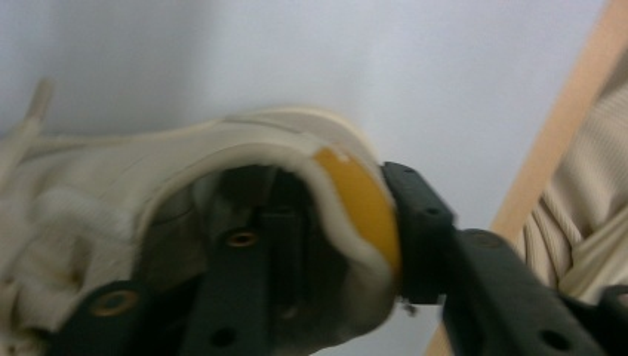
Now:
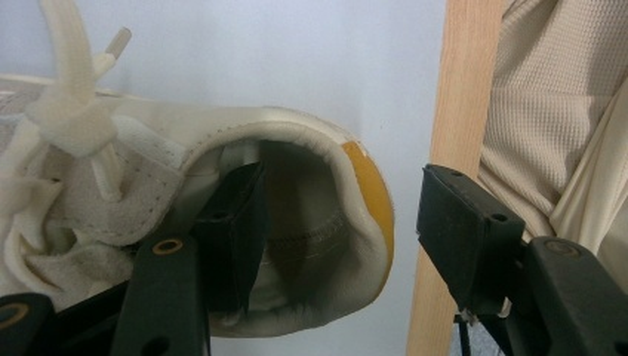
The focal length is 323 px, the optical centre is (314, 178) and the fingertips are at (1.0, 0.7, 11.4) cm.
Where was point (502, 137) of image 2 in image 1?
[564, 159]
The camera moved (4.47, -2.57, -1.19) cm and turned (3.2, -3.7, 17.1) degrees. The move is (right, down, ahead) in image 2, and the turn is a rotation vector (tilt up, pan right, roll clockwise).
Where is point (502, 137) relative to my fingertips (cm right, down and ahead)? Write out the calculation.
Same point in image 1: (564, 159)
Lens distortion: small
With the camera's turn undone = (564, 159) rotated by (-3.2, 3.7, -17.1) degrees = (581, 97)
Shift in x = 581 − 502 = 79 px
Pixels from centre = 581 − 314 = 267 px
Depth = (focal length × move right − pixels from centre × move ahead) ÷ shift = (323 × 4.47 − 267 × (-1.19)) ÷ 79 = (1443.81 − (-317.73)) ÷ 79 = 1761.54 ÷ 79 = 22.3 cm
Right of the camera ≈ 13.2 cm
Down from the camera ≈ -2.9 cm
Offset = (right, down, depth) − fingertips = (13.2, -2.9, 22.3) − (1.0, 0.7, 11.4) = (12.2, -3.6, 10.9) cm
Between the fingers? no
